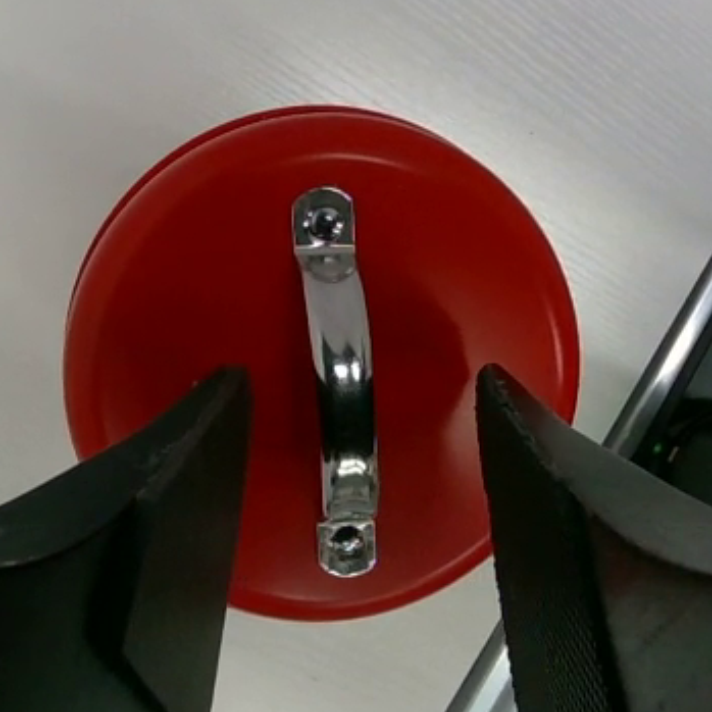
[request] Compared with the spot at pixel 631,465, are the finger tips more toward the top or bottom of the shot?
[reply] top
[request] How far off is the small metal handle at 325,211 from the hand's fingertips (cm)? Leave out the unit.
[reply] 3.3
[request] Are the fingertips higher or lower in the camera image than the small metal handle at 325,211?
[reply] lower
